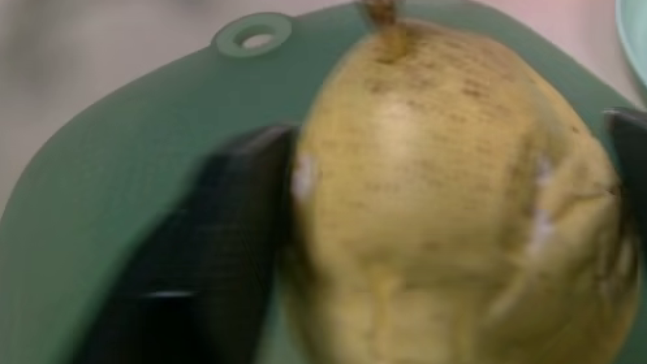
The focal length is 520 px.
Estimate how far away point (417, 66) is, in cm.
8.0
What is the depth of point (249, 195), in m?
0.074
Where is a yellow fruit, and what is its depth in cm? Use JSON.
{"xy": [458, 209], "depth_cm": 6.9}
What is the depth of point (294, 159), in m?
0.088
